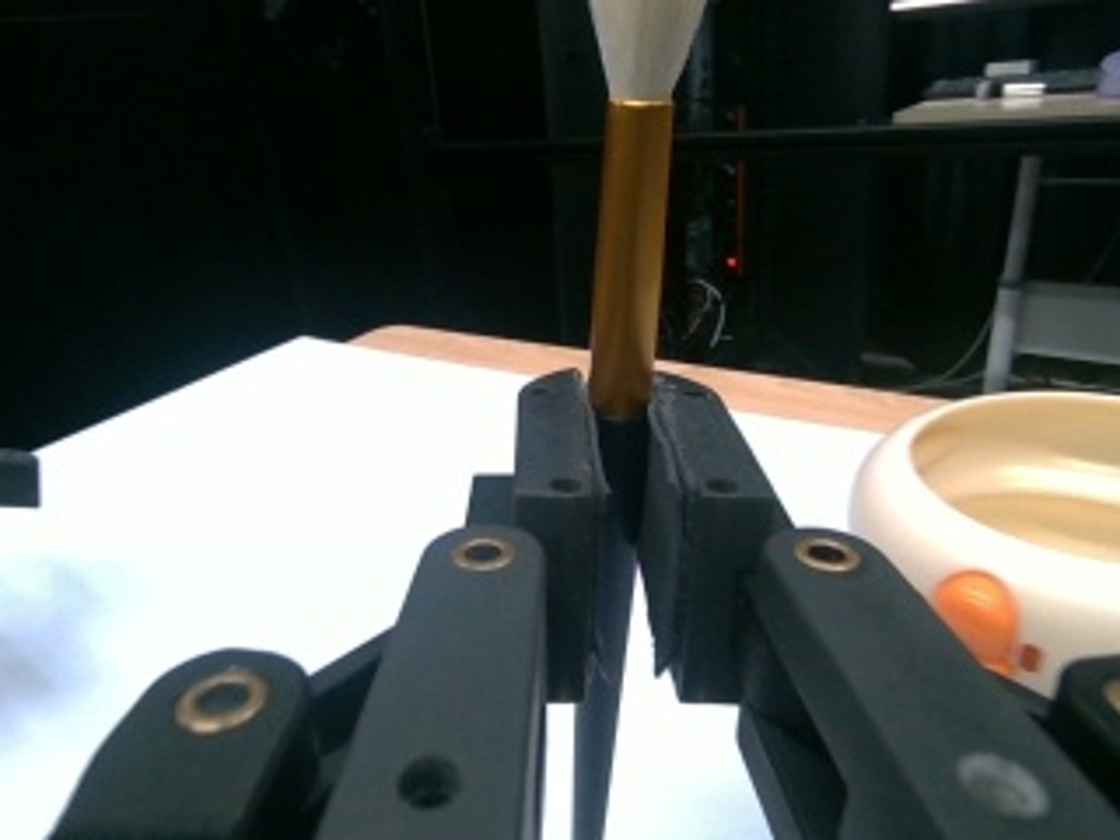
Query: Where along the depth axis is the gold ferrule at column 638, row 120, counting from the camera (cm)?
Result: 8.8 centimeters
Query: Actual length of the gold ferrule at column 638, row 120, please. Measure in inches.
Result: 1.5 inches
